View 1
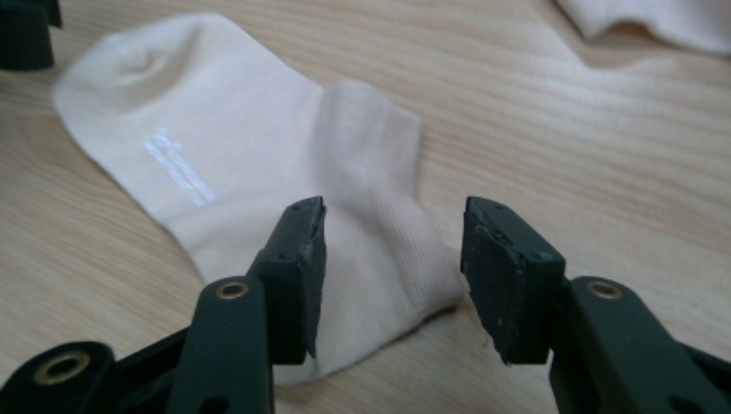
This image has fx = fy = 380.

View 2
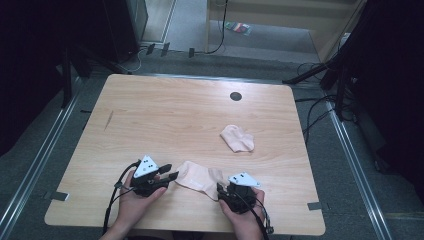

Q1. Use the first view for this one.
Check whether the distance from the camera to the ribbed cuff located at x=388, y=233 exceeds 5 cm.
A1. Yes.

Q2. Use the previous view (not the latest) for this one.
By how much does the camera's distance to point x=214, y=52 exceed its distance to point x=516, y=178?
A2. 4.2 cm.

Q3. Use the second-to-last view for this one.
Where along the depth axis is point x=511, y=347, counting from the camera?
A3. 7.1 cm.

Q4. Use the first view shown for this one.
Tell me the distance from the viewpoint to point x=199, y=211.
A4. 13.1 cm.

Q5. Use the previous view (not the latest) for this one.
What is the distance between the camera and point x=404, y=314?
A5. 11.1 cm.

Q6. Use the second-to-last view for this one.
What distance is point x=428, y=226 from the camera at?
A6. 11.7 cm.

